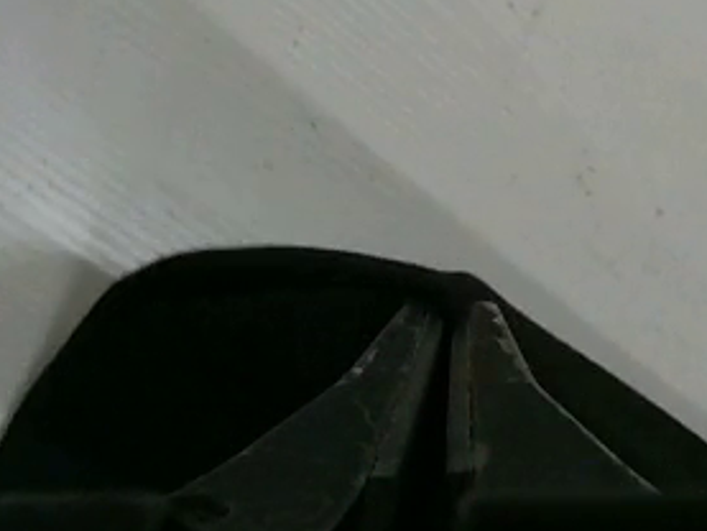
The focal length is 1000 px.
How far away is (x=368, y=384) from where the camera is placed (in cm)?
10.8

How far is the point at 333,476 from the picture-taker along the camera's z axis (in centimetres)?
8.3

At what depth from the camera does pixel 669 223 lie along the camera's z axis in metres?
0.37

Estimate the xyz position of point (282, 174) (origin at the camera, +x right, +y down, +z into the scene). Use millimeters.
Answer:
(-19, -25, 278)

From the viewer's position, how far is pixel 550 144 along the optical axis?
0.34 meters

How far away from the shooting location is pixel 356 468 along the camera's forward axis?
3.36 inches

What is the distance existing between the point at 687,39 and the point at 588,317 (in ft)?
0.40

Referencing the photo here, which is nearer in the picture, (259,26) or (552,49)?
(259,26)

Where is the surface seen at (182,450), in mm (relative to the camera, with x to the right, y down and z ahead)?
(-41, 45, 251)

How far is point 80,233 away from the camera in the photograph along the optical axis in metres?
0.25

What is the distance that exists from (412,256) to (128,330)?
0.297 feet

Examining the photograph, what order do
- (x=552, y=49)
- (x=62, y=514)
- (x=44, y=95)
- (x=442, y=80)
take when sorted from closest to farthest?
(x=62, y=514) < (x=44, y=95) < (x=442, y=80) < (x=552, y=49)

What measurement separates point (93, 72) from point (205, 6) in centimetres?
3.6

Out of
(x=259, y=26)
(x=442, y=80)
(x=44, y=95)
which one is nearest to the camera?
(x=44, y=95)

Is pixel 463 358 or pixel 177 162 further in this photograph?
pixel 177 162

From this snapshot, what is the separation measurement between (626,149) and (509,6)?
0.238ft

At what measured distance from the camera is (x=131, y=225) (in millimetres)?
255

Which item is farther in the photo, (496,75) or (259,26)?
(496,75)

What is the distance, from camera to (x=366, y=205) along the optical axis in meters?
0.29

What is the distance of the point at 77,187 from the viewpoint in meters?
0.25

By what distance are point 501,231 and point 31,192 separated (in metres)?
0.15

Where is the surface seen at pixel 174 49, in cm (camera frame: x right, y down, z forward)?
(-4.5, -5.6, 26.1)

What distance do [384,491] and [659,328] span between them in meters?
0.31
